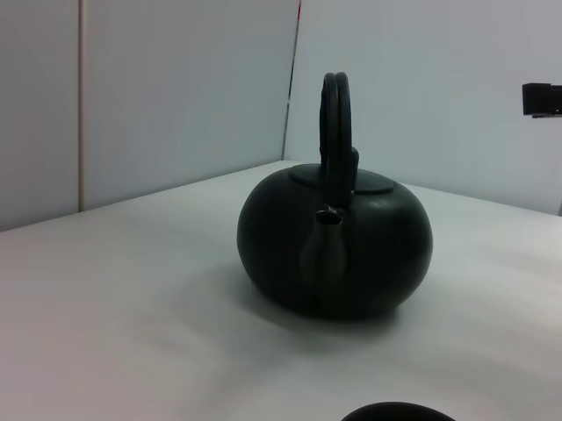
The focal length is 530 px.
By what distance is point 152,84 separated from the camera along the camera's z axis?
0.556 metres

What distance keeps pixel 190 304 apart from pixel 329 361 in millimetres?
102

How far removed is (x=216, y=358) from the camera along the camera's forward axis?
0.297 m

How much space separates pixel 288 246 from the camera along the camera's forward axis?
32.5 centimetres

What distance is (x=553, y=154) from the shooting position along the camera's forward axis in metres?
0.688

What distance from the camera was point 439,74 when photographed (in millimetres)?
728

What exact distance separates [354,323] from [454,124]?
0.469 metres

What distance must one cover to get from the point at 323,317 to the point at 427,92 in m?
0.491

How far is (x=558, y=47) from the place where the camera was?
657 mm

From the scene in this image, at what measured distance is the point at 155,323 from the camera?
12.87 inches

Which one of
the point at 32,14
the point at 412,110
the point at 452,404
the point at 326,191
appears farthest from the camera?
the point at 412,110

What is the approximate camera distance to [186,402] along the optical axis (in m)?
0.260

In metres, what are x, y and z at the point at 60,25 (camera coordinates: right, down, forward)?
(-0.177, -0.154, 0.445)

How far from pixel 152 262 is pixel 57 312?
97 millimetres

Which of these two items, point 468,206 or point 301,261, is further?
point 468,206

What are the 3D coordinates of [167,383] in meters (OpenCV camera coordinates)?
(-0.054, 0.087, 0.272)

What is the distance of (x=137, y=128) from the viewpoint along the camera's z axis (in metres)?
0.552

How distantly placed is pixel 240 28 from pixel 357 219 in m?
0.433

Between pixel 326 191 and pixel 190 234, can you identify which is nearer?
pixel 326 191

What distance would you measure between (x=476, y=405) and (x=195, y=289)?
0.631 ft

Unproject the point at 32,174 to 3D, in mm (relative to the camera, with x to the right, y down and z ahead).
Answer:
(-205, -33, 457)

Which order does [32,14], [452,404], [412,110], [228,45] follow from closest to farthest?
1. [452,404]
2. [32,14]
3. [228,45]
4. [412,110]
